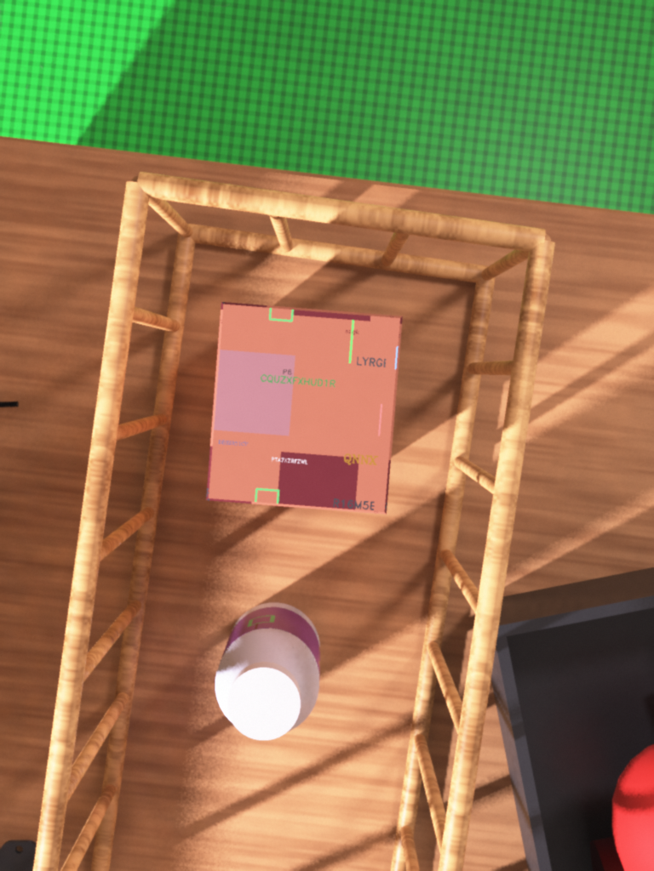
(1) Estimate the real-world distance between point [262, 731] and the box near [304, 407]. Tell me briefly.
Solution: I get 6.6 inches.
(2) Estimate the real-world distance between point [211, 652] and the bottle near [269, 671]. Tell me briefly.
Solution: I get 5.2 inches.
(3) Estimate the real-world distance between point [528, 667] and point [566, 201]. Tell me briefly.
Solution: I get 36.0 inches.
